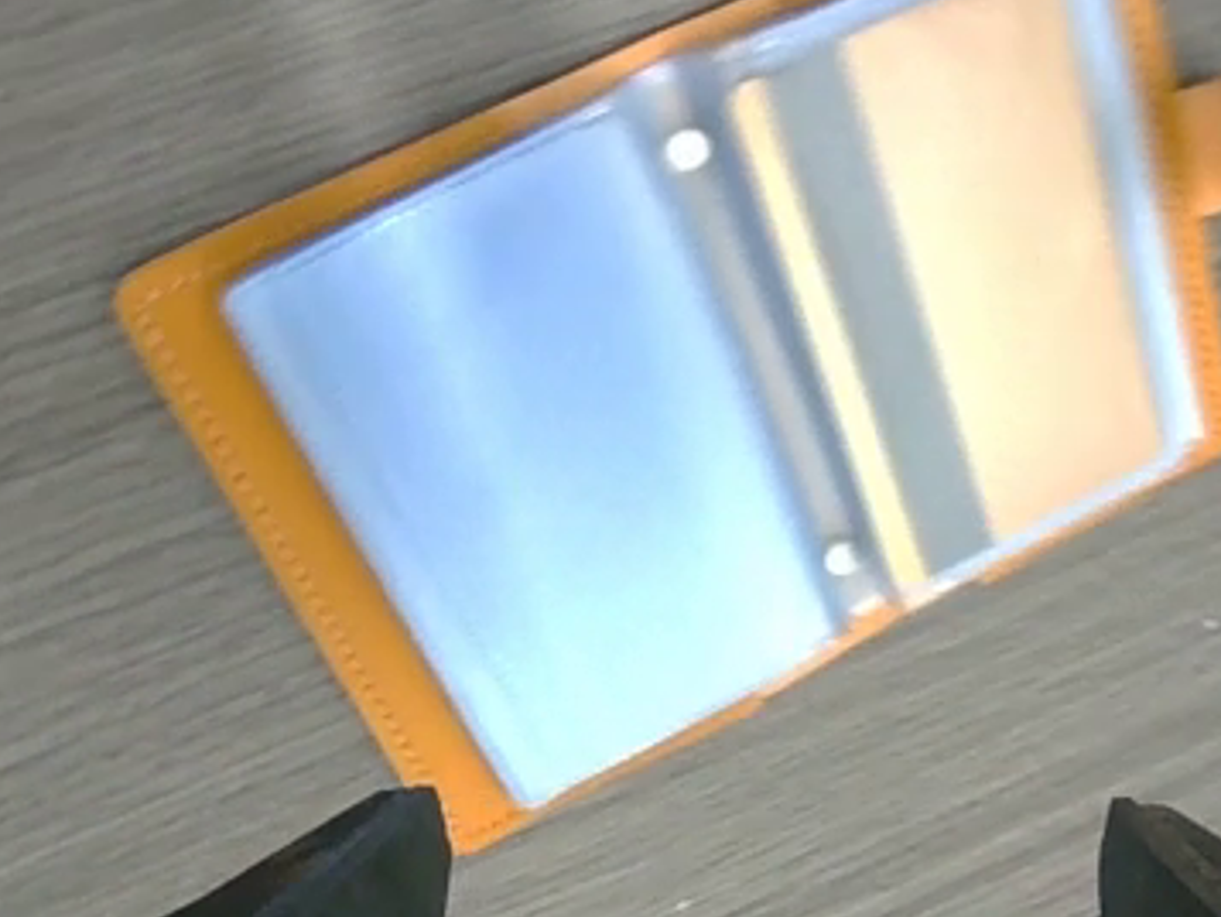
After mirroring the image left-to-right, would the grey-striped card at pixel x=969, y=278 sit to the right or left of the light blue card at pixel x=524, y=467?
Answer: Left.
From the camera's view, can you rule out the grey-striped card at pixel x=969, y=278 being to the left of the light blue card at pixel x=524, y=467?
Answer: Yes.
